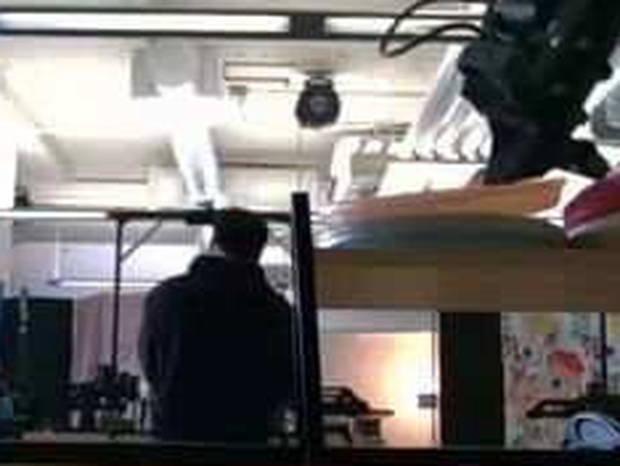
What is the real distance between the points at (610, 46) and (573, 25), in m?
0.04
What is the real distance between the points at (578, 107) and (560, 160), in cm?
4.3
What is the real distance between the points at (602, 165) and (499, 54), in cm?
16.4
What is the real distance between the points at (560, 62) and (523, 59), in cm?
6.9
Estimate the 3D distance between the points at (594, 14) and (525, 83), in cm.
9.9
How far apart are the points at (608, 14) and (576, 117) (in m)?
0.08
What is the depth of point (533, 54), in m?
0.71
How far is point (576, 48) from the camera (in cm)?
68.2
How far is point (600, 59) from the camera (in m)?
0.69
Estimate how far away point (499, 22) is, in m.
0.77
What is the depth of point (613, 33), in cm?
68.9
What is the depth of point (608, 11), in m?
0.68
